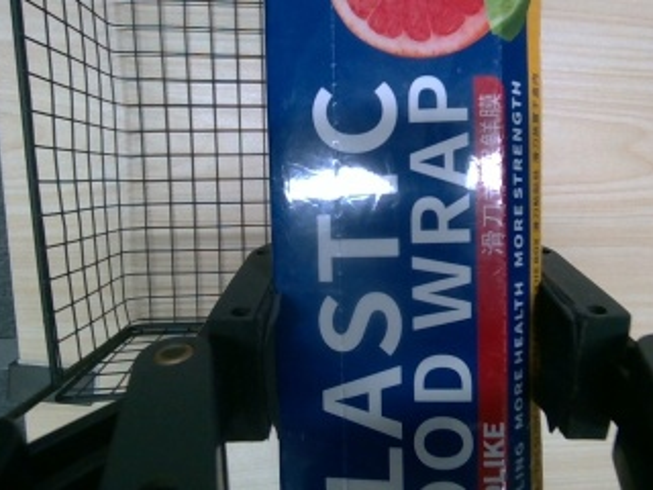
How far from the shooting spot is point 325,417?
0.268 ft

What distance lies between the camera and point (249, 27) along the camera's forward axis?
23.6cm

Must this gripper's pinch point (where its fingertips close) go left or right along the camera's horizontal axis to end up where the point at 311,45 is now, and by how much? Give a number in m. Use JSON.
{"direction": "left", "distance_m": 0.020}

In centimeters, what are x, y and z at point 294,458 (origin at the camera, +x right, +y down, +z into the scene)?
(-0.6, 4.0, 8.3)

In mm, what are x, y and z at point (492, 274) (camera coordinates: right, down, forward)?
(29, 5, 76)

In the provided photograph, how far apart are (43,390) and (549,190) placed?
0.875 ft

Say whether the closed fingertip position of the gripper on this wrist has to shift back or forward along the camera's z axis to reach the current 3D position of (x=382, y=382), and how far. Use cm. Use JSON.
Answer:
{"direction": "back", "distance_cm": 3.3}

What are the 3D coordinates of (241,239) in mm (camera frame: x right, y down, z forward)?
(-47, -3, 253)

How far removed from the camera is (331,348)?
0.266 ft

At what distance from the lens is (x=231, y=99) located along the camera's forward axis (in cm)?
24.1

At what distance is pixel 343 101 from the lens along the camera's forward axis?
0.256ft

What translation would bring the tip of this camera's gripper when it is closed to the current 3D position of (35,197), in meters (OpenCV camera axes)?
(-0.127, -0.026, 0.062)

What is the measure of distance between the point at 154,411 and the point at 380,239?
44 mm

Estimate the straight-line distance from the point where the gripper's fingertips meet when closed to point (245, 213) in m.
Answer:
0.15

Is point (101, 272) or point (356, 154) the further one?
point (101, 272)

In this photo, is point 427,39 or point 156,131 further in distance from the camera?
point 156,131

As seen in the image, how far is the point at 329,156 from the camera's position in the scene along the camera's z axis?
0.260 feet

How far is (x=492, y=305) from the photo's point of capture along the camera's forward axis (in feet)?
0.25

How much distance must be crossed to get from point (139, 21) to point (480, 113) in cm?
22.0

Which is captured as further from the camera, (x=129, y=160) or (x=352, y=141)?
(x=129, y=160)

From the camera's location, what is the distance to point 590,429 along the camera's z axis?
0.07 metres

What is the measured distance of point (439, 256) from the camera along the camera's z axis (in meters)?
0.08

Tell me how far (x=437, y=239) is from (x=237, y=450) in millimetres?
241

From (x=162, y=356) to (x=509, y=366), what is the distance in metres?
0.06

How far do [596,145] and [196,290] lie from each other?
0.25 meters
